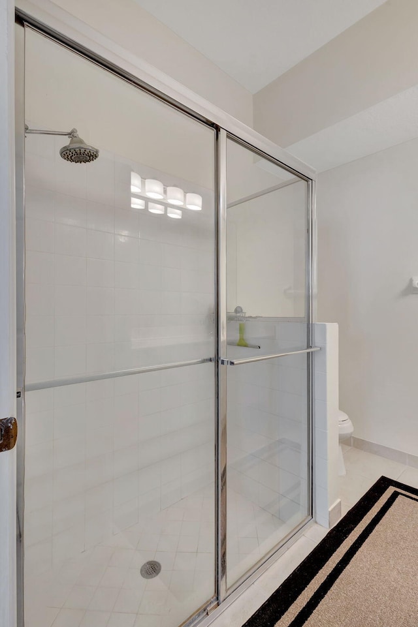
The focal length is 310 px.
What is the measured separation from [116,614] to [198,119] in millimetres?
1759

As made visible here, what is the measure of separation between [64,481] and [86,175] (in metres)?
1.17

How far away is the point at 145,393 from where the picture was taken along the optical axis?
1.37 meters

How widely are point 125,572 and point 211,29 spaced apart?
9.36 feet

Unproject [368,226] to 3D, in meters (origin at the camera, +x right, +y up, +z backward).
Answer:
(1.23, 0.67, -2.38)

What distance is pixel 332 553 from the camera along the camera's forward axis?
4.57ft

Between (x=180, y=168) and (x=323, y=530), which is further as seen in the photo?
(x=323, y=530)

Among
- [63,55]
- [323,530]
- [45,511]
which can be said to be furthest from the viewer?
[323,530]

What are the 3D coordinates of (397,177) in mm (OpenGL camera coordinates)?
(1362, 982, -2225)

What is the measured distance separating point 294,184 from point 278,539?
68.0 inches

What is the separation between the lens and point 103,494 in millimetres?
1243

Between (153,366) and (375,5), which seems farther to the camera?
(375,5)

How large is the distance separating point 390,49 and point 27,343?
2.38 meters

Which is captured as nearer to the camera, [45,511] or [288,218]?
[45,511]

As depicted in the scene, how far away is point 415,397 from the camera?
2152 millimetres

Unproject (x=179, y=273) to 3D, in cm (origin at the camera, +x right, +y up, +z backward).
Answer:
(-12, 16, -124)

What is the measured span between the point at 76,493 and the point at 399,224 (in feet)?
8.27

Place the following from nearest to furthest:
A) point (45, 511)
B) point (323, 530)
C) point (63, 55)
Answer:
1. point (63, 55)
2. point (45, 511)
3. point (323, 530)

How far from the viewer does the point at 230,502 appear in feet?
3.98

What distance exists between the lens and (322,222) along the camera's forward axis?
8.70ft

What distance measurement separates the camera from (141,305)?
117 cm

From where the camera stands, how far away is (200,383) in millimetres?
1269

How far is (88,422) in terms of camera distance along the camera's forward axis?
1226 mm
